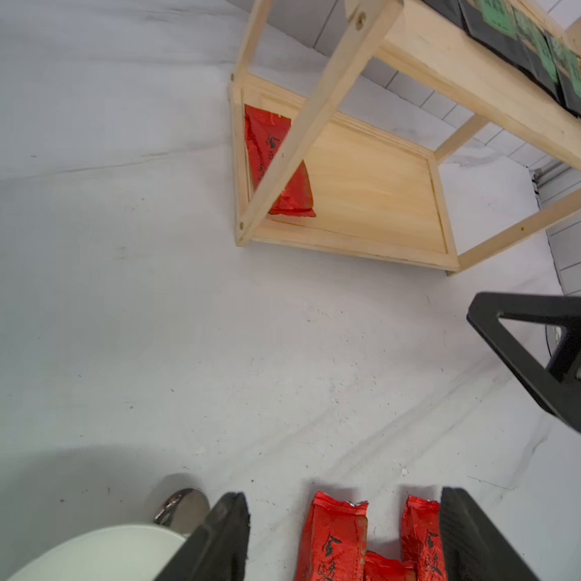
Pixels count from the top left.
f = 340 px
Operator: With pixel columns counted from the left edge, is the red tea bag near [391, 577]'s column minus the centre column negative or positive?
Robot: Positive
Operator: If the camera had to dodge the red tea bag near [391, 577], which way should it dodge, left or right?
Robot: Left
